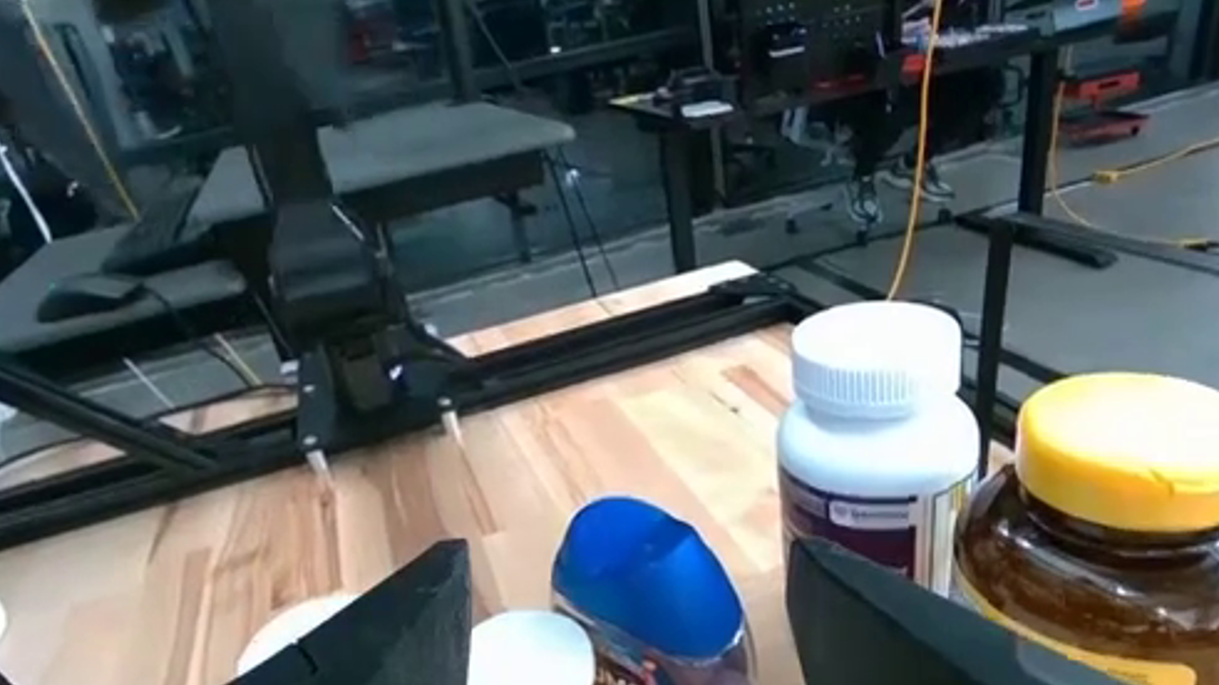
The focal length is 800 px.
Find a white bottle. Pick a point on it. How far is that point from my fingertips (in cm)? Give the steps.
Where the fingertips would meet: at (645, 571), depth ≈ 10.9 cm
White bottle: at (880, 440), depth ≈ 24.3 cm
Ahead = object depth − fingertip depth = 24.3 − 10.9 = 13.4 cm
Right of the fingertips ≈ 8.4 cm
Down from the fingertips ≈ -1.7 cm
Straight-line distance = √(ahead² + right² + down²) = √(13.4² + 8.4² + (-1.7)²) = 15.9 cm
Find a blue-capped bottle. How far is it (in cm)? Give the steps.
Position in the image: (641, 584)
Opposite edges: (598, 664), (742, 602)
Size in the image = √((742 − 598)² + (664 − 602)²) = 157 px
True size ≈ 4.8 cm
Distance = focal length × true size ÷ size in the image = 800 × 4.8 ÷ 157 = 24.5 cm
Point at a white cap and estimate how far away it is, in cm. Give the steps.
Position in the image: (880, 358)
Opposite edges: (795, 361), (959, 361)
Size in the image = 959 − 795 = 164 px
True size ≈ 4.7 cm
Distance = focal length × true size ÷ size in the image = 800 × 4.7 ÷ 164 = 22.9 cm
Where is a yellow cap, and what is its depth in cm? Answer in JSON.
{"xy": [1138, 445], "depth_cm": 16.9}
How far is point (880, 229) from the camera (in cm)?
324.1
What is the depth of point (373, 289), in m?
0.575
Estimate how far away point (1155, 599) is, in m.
0.168
